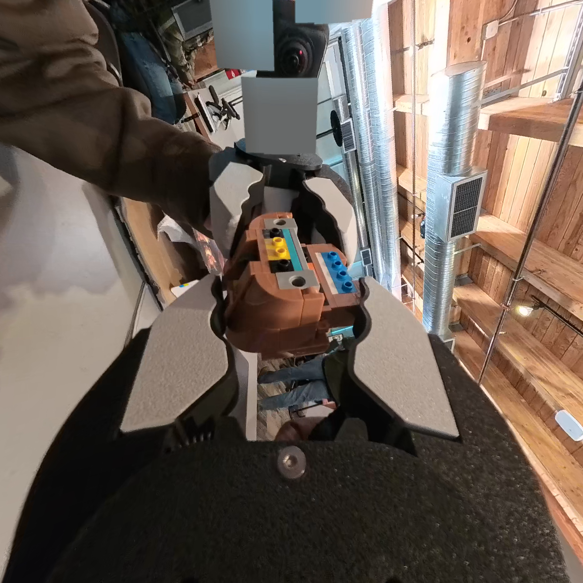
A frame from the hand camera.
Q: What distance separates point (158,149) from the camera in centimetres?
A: 23.8 cm
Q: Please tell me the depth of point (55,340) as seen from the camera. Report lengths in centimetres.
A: 26.1 cm
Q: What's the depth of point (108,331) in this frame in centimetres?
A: 32.6 cm
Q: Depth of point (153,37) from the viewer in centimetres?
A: 133.7 cm
